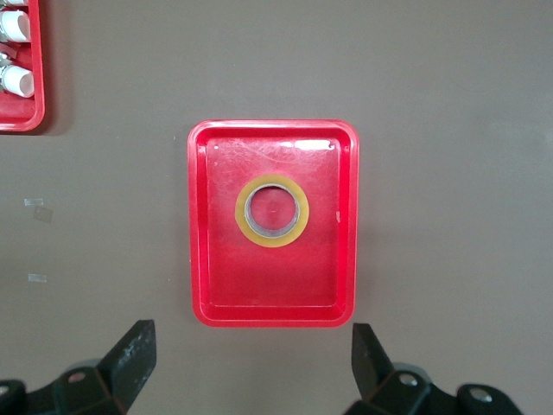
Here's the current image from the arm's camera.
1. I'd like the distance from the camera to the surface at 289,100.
53.8 cm.
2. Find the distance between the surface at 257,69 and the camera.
53.2 cm.
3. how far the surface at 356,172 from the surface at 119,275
43.4 cm.
